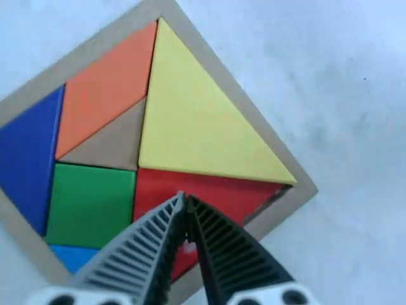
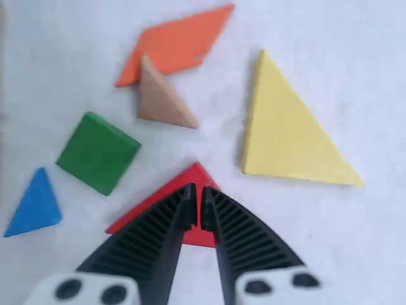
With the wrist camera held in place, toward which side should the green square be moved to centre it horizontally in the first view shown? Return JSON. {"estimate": "right"}
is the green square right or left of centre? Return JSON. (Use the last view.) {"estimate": "left"}
